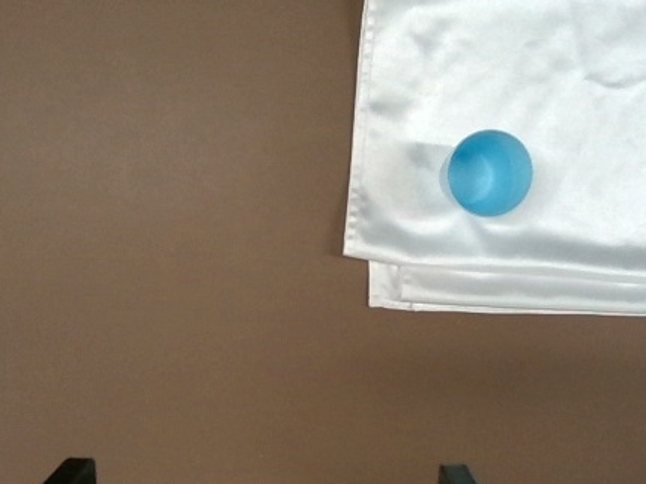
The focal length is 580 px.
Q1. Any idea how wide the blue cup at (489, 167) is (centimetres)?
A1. About 7.3 centimetres across.

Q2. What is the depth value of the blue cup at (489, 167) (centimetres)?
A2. It's 51.1 centimetres away.

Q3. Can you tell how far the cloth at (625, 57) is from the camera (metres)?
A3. The cloth at (625, 57) sits about 0.568 metres away.

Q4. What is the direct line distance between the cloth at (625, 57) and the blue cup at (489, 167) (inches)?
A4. Around 8.0 inches.

